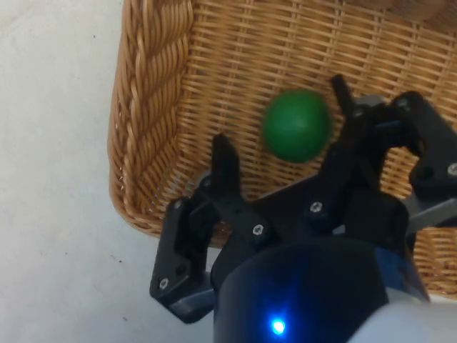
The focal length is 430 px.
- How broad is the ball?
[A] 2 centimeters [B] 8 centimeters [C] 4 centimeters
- C
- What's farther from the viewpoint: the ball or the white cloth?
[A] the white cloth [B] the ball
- A
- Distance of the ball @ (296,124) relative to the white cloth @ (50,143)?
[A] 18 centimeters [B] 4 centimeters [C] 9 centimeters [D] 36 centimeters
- A
